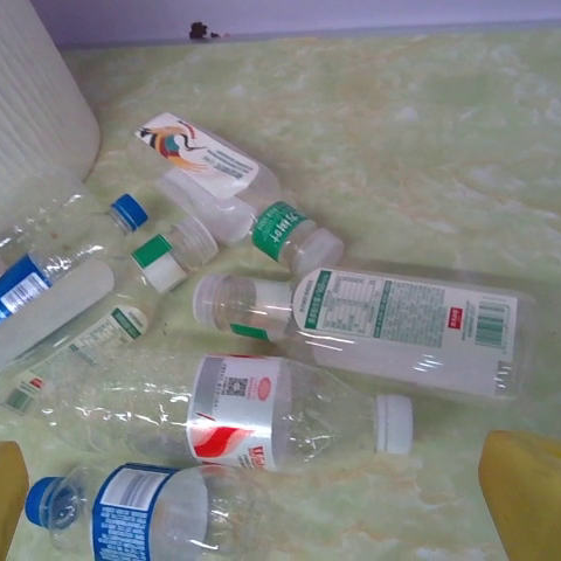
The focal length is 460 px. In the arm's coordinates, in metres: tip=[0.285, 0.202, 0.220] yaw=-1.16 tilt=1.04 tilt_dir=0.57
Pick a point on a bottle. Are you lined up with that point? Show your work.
Bottle: pixel (217, 184)
Where the gripper would land, going straight down: (348, 535)
Error right in the picture ≈ -0.060 m
Error up in the picture ≈ 0.231 m
Picture right, in the arm's axes = (cos(yaw), sin(yaw)) = (cos(-1.16), sin(-1.16)) = (0.399, -0.917)
Picture up, in the arm's axes = (-sin(yaw), cos(yaw)) = (0.917, 0.399)
Move = error right × picture right + error up × picture up = -0.060 × (0.399, -0.917) + 0.231 × (0.917, 0.399) = (0.188, 0.147) m
Target = tip + move = (0.285, 0.202) + (0.188, 0.147) = (0.473, 0.349) m
Distance to move = √(0.188² + 0.147²) = 0.239 m
Lined up (within 0.02 m)? 0.239 ≥ 0.02, so no
